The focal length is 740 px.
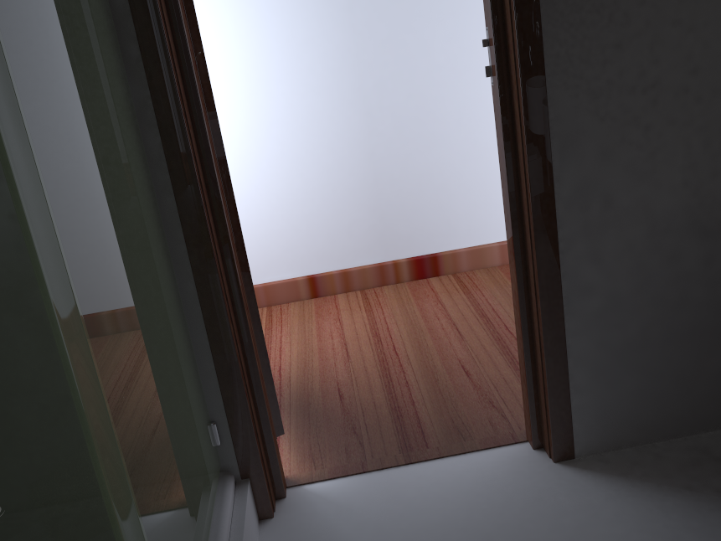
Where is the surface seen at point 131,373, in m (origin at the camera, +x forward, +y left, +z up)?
(1.25, 0.38, -0.17)

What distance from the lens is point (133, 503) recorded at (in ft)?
3.44

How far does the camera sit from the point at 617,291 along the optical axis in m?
1.84

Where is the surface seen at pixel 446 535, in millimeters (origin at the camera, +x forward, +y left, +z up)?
(1773, -205, -629)

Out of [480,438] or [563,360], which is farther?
[480,438]

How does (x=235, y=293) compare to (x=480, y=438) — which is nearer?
(x=235, y=293)

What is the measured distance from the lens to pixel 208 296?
1744mm

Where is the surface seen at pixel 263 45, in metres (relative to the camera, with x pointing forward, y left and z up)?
(3.09, 0.41, 0.94)

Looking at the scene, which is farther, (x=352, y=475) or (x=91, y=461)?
(x=352, y=475)

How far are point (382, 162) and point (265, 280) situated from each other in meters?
0.76

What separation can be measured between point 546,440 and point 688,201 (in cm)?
72

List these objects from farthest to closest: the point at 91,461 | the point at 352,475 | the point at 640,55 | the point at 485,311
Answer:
the point at 485,311
the point at 352,475
the point at 640,55
the point at 91,461

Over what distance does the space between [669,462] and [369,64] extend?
2.01m

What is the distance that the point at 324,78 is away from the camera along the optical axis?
10.3ft

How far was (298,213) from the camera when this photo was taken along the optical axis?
3.32 metres

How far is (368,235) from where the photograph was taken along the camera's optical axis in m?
3.38

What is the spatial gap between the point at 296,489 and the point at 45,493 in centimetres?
109

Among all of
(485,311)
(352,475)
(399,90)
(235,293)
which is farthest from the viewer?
(399,90)

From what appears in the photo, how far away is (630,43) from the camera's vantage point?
5.41 feet

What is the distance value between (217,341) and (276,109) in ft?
5.37

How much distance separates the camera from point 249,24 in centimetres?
306

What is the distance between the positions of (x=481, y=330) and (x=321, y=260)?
2.97 ft

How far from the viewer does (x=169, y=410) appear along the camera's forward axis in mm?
1457
